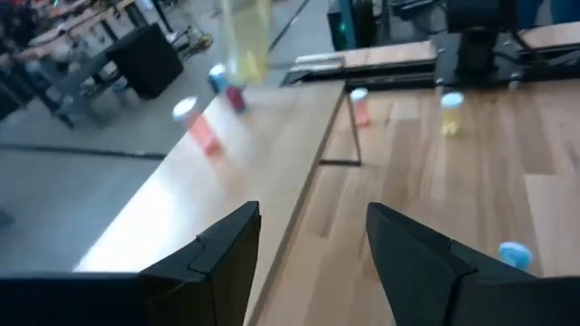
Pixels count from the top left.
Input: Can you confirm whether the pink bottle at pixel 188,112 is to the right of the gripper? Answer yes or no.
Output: no
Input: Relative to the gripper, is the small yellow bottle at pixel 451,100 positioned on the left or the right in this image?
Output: right
